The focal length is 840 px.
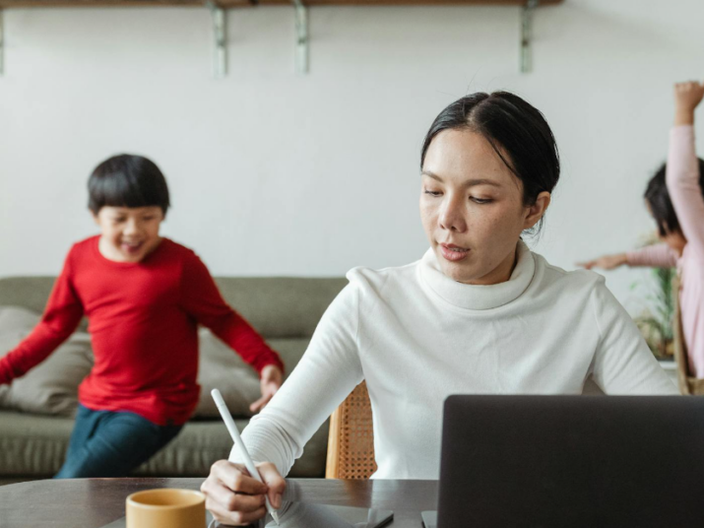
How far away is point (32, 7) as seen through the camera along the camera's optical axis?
3.08 m

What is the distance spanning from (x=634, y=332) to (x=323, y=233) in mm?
2023

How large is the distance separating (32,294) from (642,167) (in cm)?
224

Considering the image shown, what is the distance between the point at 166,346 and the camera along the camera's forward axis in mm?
1960

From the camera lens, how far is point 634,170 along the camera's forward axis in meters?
3.01

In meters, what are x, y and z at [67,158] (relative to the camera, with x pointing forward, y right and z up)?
(3.17, -1.05, 0.39)

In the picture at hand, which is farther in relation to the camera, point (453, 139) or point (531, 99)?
point (531, 99)

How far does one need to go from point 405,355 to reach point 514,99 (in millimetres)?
396

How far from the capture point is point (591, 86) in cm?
299

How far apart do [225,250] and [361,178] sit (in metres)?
0.58

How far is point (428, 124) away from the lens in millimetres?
3061

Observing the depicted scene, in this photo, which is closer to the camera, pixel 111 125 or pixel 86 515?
pixel 86 515

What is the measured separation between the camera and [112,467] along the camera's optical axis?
187 cm

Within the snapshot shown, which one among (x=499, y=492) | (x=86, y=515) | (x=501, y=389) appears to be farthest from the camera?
(x=501, y=389)

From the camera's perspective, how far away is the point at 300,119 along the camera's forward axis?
310cm

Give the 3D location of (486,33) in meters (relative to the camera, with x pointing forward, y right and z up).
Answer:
(3.00, 0.49, 0.83)

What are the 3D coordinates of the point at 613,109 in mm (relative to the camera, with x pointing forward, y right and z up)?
(2990, 946, 557)

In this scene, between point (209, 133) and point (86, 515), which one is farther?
point (209, 133)

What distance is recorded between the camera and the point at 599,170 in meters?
3.02

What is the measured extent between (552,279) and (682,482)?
21.7 inches

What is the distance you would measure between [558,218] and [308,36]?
1122mm

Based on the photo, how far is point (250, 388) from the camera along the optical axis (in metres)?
2.68

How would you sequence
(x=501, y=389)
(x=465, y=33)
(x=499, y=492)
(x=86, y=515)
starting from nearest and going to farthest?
1. (x=499, y=492)
2. (x=86, y=515)
3. (x=501, y=389)
4. (x=465, y=33)
